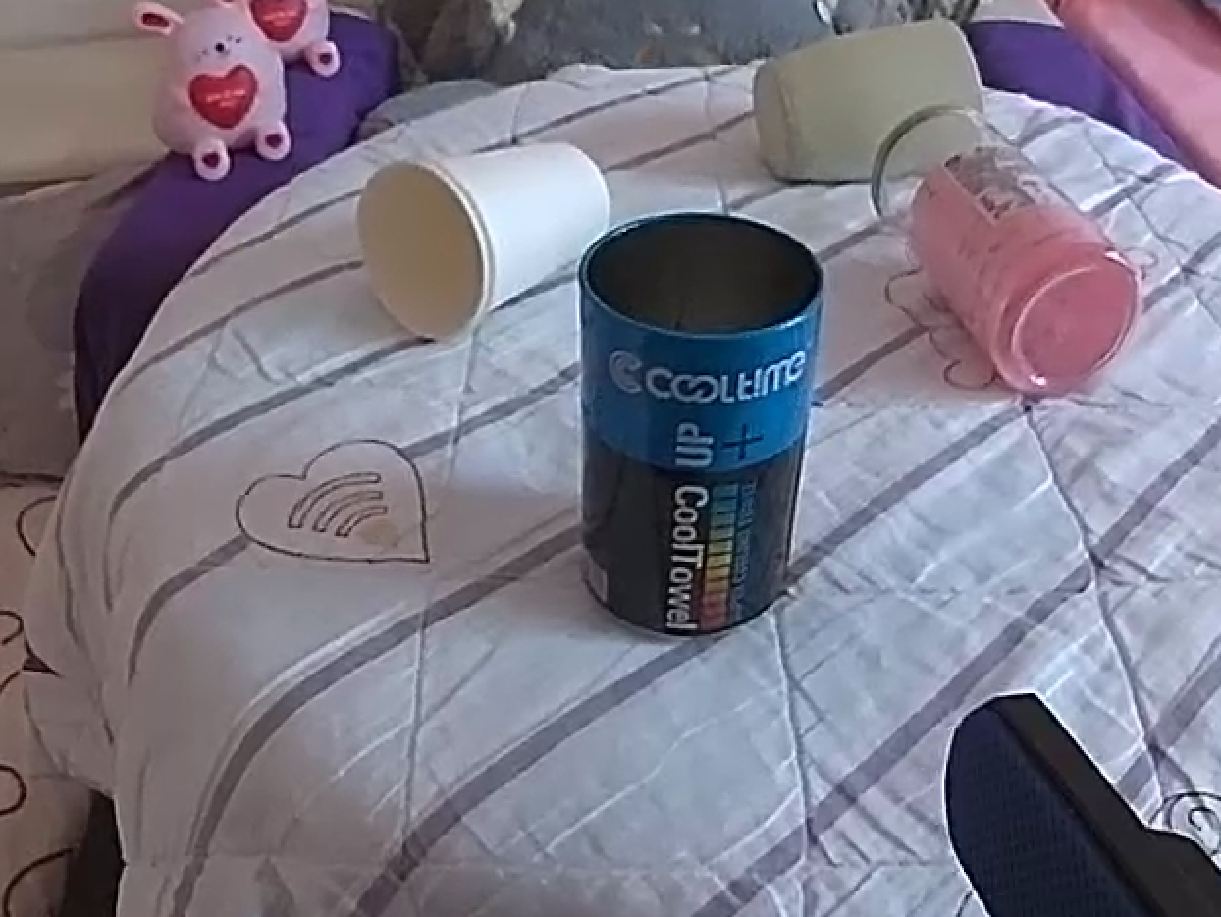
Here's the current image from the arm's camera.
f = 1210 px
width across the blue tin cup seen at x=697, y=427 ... 0.061 meters
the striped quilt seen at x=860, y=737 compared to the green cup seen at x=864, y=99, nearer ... the striped quilt
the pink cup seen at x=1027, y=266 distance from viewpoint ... 0.403 meters
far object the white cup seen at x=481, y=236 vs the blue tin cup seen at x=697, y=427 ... the white cup
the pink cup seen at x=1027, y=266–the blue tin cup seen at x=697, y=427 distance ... 0.185 meters
